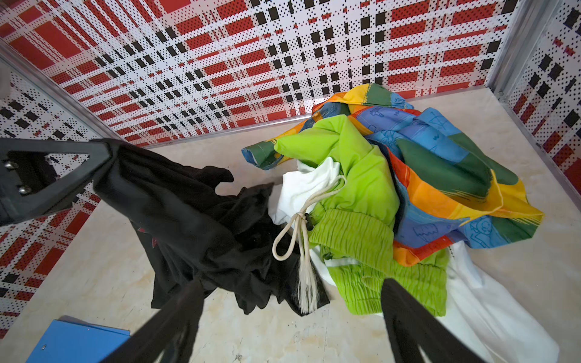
please estimate depth for the surface at (65, 17)
1. 11.8 inches
2. 19.0 inches

2.

Tell me whether the surface at (246, 342) is closer to the camera than the surface at (192, 309).
1. No
2. Yes

1.

Need depth of the surface at (344, 265) from the camera.
1. 4.0 inches
2. 6.6 inches
3. 10.8 inches

3.

quick q: the surface at (191, 179) under 20 inches from the cam?
1. No
2. Yes

2.

Find the distance between the surface at (512, 258) and the camera.
1. 10.9 inches
2. 2.4 inches
3. 5.2 inches

1.

Could you estimate how far the surface at (72, 233) is from the camera?
1. 25.8 inches
2. 15.1 inches

1.

Work out how far the surface at (72, 233) is from the surface at (512, 258).
1. 85.5 inches
2. 42.7 inches
3. 171.3 inches

2.

